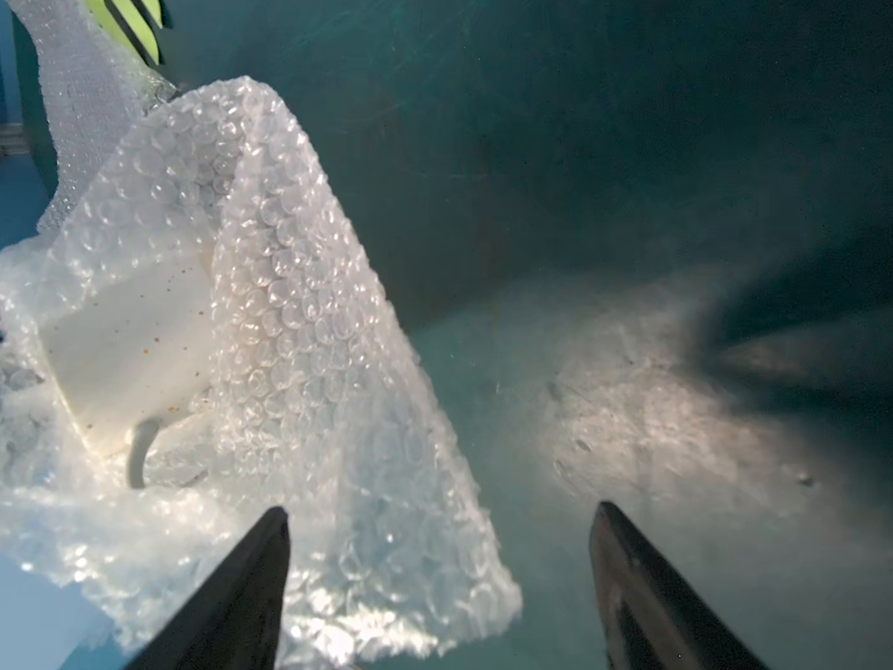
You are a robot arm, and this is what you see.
Question: does the cream mug at [132, 342] fall within 13 inches of gripper tips
Answer: yes

